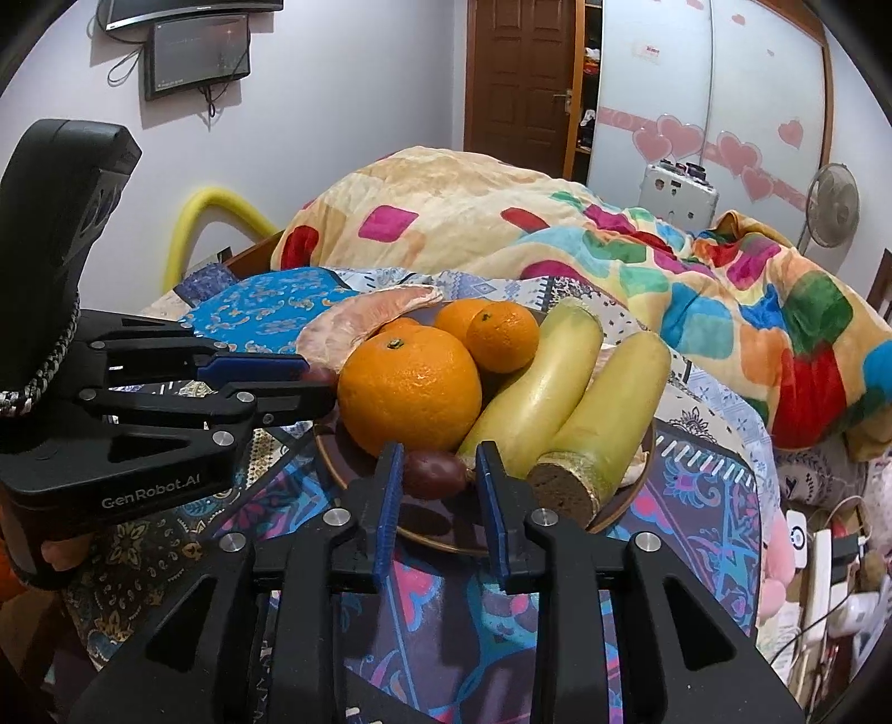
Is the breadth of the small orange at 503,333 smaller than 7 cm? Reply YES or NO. YES.
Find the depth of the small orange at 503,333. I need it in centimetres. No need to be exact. Roughly 15 cm.
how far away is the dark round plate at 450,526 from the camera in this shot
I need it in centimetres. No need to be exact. Roughly 13 cm.
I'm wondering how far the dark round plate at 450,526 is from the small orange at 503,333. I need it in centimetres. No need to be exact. Roughly 8 cm.
